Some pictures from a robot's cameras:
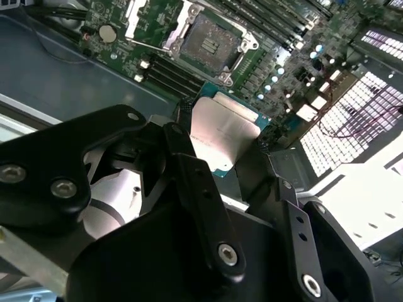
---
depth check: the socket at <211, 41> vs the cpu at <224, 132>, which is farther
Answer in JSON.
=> {"result": "socket"}
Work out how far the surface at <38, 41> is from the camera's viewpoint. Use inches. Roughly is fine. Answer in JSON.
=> {"result_in": 11}
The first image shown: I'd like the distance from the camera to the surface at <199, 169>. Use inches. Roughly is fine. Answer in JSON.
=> {"result_in": 3}
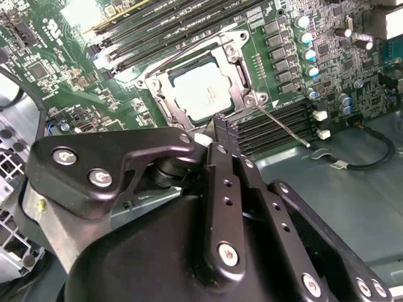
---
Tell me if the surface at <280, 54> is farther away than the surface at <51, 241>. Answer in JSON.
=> {"result": true}
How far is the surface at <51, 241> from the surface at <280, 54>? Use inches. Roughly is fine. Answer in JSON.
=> {"result_in": 8}
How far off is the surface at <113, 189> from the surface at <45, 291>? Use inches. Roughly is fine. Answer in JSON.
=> {"result_in": 10}
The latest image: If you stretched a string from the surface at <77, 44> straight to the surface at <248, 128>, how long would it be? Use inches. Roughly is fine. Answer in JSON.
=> {"result_in": 6}
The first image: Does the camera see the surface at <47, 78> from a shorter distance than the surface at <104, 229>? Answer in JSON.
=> {"result": true}
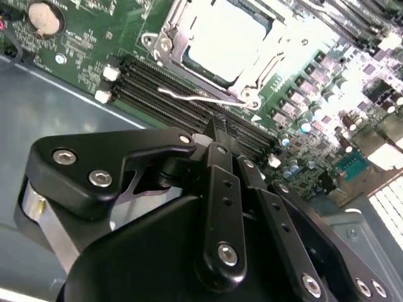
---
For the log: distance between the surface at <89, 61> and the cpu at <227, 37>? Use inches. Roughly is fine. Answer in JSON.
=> {"result_in": 4}
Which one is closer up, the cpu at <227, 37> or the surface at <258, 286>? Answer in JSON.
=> {"result": "surface at <258, 286>"}
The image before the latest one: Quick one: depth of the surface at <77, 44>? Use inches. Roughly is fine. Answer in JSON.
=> {"result_in": 8}
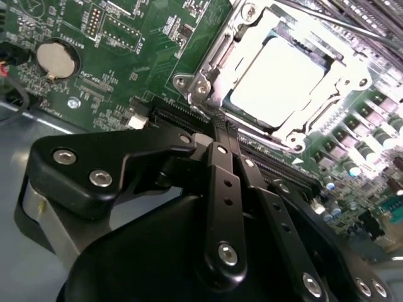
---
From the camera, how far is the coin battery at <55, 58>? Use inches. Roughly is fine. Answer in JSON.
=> {"result_in": 5}
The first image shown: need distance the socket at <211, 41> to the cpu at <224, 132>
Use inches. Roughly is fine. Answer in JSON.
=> {"result_in": 8}
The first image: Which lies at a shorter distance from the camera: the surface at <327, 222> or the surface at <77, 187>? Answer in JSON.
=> {"result": "surface at <77, 187>"}
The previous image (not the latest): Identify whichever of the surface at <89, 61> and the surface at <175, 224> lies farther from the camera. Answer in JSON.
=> {"result": "surface at <89, 61>"}
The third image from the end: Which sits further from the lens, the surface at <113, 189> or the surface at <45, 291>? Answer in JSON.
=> {"result": "surface at <45, 291>"}
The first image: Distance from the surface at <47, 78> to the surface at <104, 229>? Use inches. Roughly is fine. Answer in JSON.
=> {"result_in": 9}
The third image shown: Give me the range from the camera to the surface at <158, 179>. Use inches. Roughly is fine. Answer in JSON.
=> {"result_in": 4}
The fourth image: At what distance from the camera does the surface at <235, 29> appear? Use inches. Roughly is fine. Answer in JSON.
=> {"result_in": 5}
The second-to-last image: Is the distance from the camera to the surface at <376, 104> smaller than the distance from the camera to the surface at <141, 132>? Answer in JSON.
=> {"result": false}
